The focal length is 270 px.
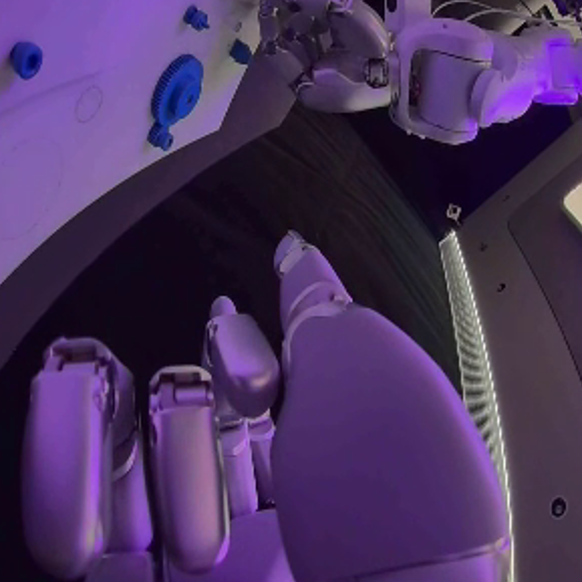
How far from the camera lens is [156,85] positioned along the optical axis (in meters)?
0.207

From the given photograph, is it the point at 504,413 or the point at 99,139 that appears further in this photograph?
the point at 504,413

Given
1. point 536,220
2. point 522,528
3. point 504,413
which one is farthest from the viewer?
point 536,220

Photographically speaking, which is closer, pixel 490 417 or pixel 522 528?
pixel 522 528

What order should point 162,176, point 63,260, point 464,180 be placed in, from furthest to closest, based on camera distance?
point 464,180 → point 162,176 → point 63,260

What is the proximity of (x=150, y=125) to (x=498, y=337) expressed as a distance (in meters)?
1.993

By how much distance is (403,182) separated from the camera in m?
2.482

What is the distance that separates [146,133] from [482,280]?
236.8 centimetres

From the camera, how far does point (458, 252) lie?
91.56 inches

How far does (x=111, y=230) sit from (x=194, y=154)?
6.38 inches

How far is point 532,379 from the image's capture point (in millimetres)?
1120

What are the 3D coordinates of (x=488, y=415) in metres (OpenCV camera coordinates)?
(1.127, 0.528, 1.215)

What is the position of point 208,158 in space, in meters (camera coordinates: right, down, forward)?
(-0.145, -0.192, 0.457)

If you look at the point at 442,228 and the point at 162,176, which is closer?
the point at 162,176

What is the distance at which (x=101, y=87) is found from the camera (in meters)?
0.151

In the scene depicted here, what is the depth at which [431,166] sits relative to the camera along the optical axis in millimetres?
2416

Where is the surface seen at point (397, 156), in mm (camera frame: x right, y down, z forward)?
(1011, -1077, 2433)

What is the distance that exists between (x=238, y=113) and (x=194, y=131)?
14.2cm

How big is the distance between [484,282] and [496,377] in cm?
79.0

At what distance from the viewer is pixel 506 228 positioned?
200.2 centimetres

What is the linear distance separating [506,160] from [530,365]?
2090mm

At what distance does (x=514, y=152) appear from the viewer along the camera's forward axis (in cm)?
226.4

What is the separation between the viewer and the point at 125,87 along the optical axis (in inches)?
6.86
